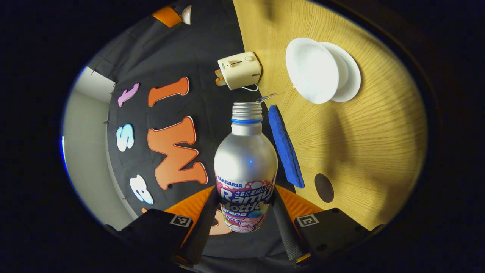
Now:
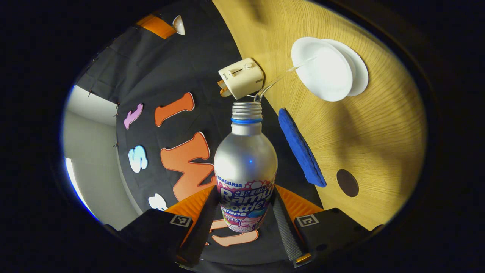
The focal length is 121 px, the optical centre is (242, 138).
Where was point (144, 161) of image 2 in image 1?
[131, 140]
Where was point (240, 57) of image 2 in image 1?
[242, 50]
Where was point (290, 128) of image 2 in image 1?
[278, 125]
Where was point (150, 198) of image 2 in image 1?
[131, 180]
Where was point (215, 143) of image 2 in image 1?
[203, 129]
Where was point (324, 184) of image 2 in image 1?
[302, 185]
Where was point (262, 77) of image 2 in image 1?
[259, 71]
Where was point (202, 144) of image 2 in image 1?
[190, 129]
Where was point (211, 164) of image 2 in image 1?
[196, 150]
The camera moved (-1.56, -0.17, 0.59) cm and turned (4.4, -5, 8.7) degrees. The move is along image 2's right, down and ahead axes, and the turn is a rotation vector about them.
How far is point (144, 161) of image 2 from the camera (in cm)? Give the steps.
In image 1: (131, 140)
Lens distortion: too large to triangulate
Depth ~ 51.9 cm
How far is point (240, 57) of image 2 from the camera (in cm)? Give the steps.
In image 1: (242, 50)
Lens distortion: too large to triangulate
Depth ~ 49.0 cm
